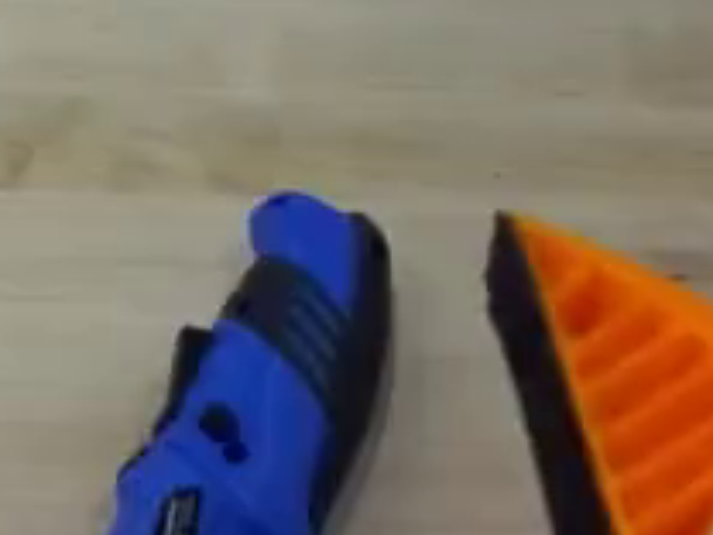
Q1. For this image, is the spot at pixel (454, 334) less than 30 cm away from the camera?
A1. no

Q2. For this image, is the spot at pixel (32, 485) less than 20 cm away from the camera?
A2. no

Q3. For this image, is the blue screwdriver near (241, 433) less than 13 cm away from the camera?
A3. no

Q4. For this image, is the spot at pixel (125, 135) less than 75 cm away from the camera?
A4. yes

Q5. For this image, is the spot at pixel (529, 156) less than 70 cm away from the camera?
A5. yes

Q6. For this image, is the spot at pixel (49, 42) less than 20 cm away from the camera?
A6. no

